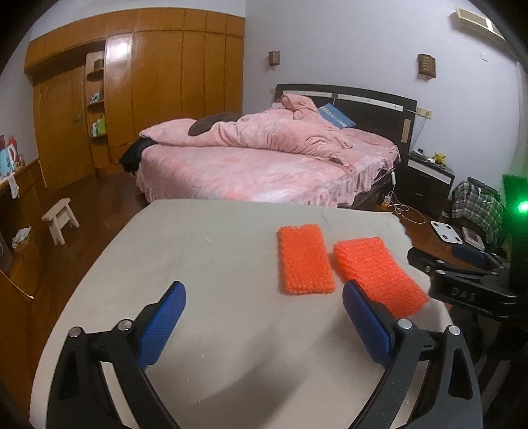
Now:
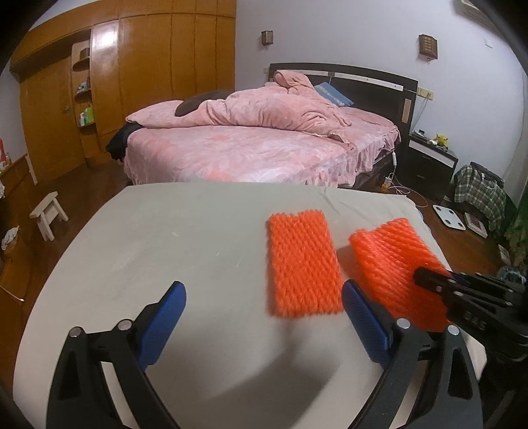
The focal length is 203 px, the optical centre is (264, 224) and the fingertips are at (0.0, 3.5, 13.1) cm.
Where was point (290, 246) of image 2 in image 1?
[295, 251]
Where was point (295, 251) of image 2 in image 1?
[298, 254]
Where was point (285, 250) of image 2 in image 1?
[291, 254]
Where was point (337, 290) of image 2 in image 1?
[333, 293]
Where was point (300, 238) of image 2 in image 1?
[303, 246]
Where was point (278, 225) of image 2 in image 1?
[286, 235]
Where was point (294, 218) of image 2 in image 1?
[298, 230]
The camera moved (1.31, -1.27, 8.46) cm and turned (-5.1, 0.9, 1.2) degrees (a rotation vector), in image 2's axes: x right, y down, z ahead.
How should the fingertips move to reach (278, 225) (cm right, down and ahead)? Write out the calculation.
In image 1: (286, 235)
Lens distortion: small
With the camera's turn undone = (286, 235) rotated by (5.1, -0.9, -1.2) degrees = (283, 216)
Parallax in y = 216 - 225 = -9 px, too small to triangulate
Estimated depth ≈ 23.1 cm
Right of the camera = (x - centre x) × depth / focal length = (278 - 264) × 23.1 / 203 = 1.6 cm
Down from the camera = (y - centre y) × depth / focal length = (225 - 224) × 23.1 / 203 = 0.1 cm
Offset = (right, down, depth) - fingertips = (1.6, 0.1, 23.1) - (0.0, 3.5, 13.1) = (1.6, -3.4, 10.0) cm
Would the fingertips close on that exact spot? no
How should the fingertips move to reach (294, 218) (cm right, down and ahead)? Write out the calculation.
In image 1: (298, 230)
Lens distortion: small
With the camera's turn undone = (298, 230) rotated by (5.1, -0.9, -1.2) degrees = (295, 211)
Parallax in y = 211 - 218 = -7 px, too small to triangulate
Estimated depth ≈ 23.6 cm
Right of the camera = (x - centre x) × depth / focal length = (294 - 264) × 23.6 / 203 = 3.5 cm
Down from the camera = (y - centre y) × depth / focal length = (218 - 224) × 23.6 / 203 = -0.7 cm
Offset = (right, down, depth) - fingertips = (3.5, -0.7, 23.6) - (0.0, 3.5, 13.1) = (3.5, -4.2, 10.5) cm
Would the fingertips close on that exact spot? no
